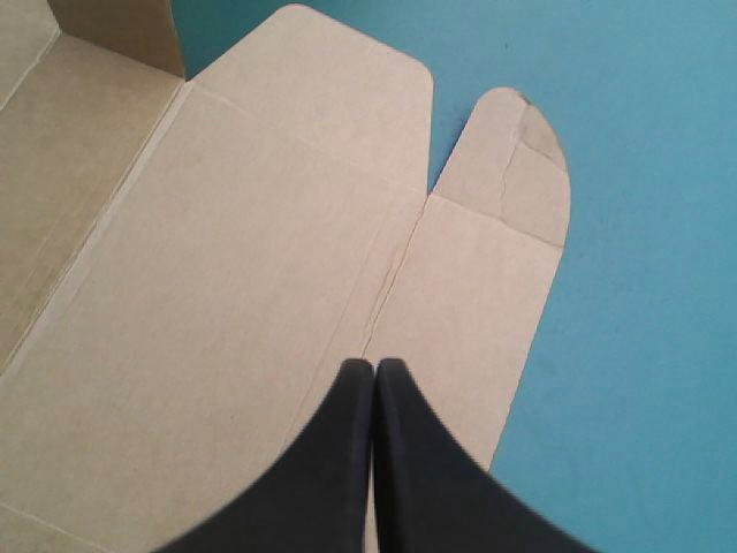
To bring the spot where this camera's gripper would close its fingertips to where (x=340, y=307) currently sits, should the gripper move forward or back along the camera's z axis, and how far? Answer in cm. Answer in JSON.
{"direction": "forward", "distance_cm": 23.8}

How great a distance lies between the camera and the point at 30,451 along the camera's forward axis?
317 mm

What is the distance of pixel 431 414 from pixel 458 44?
383 millimetres

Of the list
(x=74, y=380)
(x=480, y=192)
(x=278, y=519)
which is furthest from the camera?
(x=480, y=192)

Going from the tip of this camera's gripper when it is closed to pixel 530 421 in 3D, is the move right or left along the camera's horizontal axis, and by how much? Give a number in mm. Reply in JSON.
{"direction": "right", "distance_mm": 100}

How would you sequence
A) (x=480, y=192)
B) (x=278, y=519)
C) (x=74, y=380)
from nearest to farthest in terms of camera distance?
(x=278, y=519), (x=74, y=380), (x=480, y=192)

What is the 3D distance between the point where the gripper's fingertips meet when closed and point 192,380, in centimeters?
24.3

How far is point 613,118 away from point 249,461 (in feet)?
1.14

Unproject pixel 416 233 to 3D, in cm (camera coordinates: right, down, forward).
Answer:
(3.3, -1.1, 38.1)

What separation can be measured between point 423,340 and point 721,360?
7.94 inches

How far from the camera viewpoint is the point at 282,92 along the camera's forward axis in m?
0.40

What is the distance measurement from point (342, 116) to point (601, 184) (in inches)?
7.52

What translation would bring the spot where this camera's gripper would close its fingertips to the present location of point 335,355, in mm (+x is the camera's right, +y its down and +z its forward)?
(-21, 33, 229)

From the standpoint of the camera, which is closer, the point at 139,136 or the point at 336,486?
the point at 336,486

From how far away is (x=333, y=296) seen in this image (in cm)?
36.2

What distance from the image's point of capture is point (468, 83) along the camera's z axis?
0.42 metres

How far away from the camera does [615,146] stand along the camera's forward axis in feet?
1.38

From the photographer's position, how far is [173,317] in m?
0.35

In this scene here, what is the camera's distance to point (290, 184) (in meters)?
0.38

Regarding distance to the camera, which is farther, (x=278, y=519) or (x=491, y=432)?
(x=491, y=432)

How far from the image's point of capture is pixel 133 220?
1.183ft

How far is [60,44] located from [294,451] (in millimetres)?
401

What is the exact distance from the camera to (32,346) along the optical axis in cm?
33.2

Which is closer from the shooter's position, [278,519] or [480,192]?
[278,519]

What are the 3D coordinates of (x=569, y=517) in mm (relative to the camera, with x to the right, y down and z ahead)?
(120, 159, 341)

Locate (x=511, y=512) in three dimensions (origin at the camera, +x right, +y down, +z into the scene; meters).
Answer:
(0.017, 0.031, 0.068)

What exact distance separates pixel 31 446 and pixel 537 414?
0.965 feet
